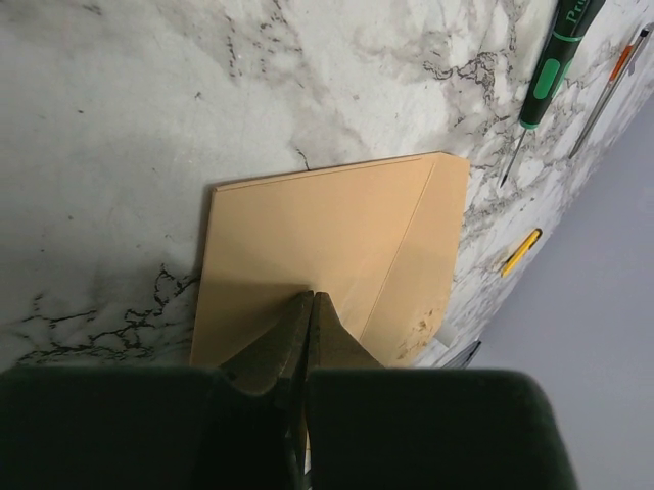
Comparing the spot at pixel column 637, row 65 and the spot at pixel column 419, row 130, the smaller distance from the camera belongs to the spot at pixel column 419, row 130.
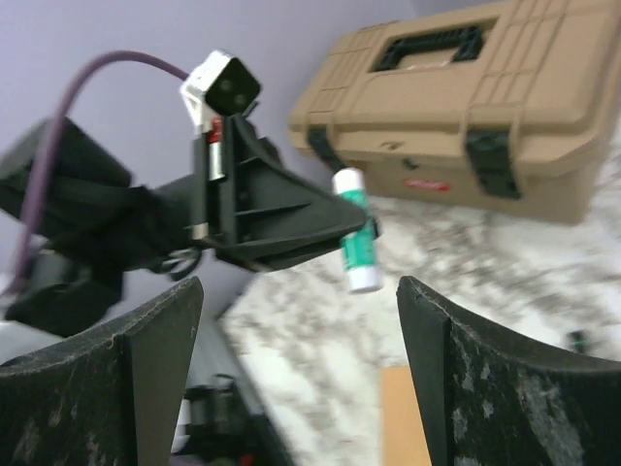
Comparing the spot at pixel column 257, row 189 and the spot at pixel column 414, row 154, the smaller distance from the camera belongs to the spot at pixel column 257, row 189.
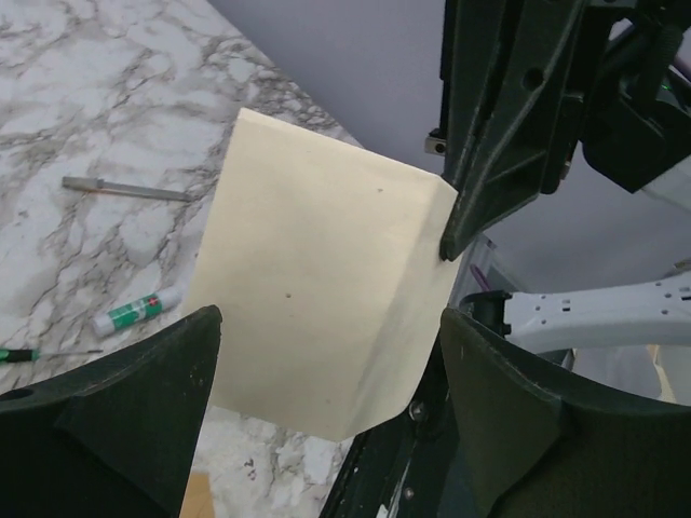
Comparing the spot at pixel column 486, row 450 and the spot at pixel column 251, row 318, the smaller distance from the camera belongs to the spot at pixel column 486, row 450.
